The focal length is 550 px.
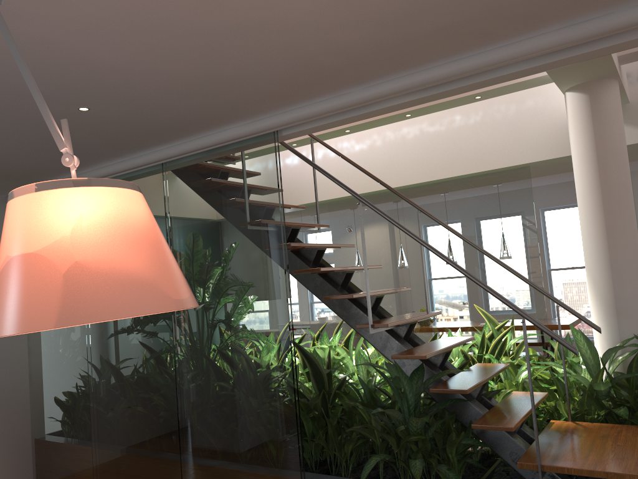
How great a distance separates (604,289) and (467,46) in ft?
6.65

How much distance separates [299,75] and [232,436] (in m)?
2.04

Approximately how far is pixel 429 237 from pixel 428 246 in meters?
2.43

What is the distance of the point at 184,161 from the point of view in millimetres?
3456

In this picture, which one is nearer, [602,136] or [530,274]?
[602,136]

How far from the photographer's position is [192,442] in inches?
133

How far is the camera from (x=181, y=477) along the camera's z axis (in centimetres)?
342

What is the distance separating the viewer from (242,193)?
125 inches

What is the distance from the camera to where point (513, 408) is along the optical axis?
9.55ft

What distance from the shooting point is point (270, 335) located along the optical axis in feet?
10.0

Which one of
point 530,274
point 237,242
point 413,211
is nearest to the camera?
point 237,242

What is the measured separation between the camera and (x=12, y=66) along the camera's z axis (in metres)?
2.11

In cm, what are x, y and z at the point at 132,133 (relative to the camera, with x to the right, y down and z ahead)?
(-105, -59, 310)

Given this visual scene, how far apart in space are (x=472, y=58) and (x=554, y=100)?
247 cm

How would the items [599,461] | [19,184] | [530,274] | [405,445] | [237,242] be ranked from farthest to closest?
[530,274], [19,184], [237,242], [405,445], [599,461]

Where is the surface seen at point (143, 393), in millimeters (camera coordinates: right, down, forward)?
(-1152, 1013, 3628)

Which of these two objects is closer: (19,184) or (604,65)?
(604,65)

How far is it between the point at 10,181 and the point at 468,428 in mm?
3515

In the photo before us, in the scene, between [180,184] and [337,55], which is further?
[180,184]

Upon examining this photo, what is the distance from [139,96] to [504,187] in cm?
333

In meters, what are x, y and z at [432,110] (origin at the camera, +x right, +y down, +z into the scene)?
(0.89, -1.02, 4.35)

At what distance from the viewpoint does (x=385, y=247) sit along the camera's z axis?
5421mm

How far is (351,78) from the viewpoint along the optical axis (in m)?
2.54
